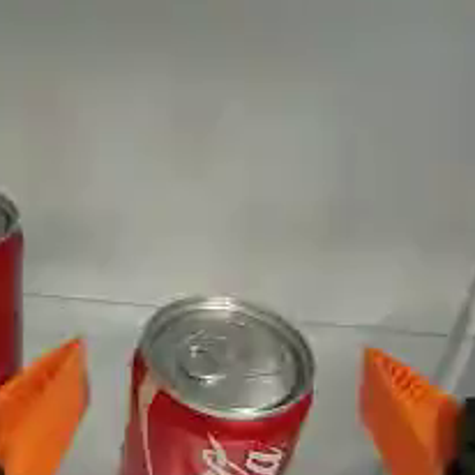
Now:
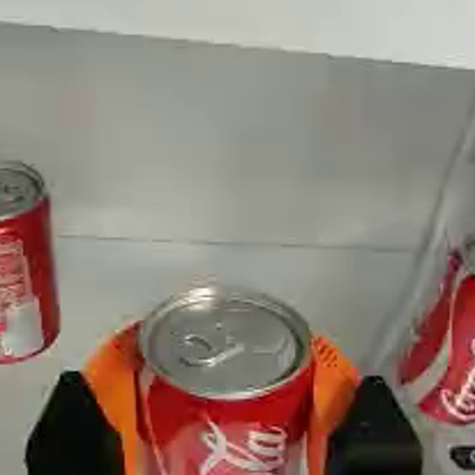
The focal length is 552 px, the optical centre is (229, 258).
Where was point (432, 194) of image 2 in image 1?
[471, 270]
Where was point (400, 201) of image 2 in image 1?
[434, 276]
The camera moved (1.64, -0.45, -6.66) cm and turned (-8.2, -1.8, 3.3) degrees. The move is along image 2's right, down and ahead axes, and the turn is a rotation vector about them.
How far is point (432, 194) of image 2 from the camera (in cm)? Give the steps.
Same point in image 1: (471, 270)
Lens distortion: small
With the camera's turn undone = (471, 270) rotated by (8.2, 1.8, -3.3) degrees = (492, 175)
Disparity in x = 492 − 432 = 60 px
Pixels from centre = 492 − 229 = 263 px
Depth = (focal length × move right − pixels from centre × move ahead) ÷ disparity = (552 × 1.64 − 263 × (-6.66)) ÷ 60 = (905.28 − (-1751.58)) ÷ 60 = 2656.86 ÷ 60 = 44.3 cm
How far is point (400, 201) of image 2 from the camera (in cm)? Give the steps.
Same point in image 1: (434, 276)
Lens distortion: small
With the camera's turn undone = (434, 276) rotated by (8.2, 1.8, -3.3) degrees = (454, 184)
Disparity in x = 454 − 400 = 54 px
Pixels from centre = 454 − 229 = 225 px
Depth = (focal length × move right − pixels from centre × move ahead) ÷ disparity = (552 × 1.64 − 225 × (-6.66)) ÷ 54 = (905.28 − (-1498.5)) ÷ 54 = 2403.78 ÷ 54 = 44.5 cm
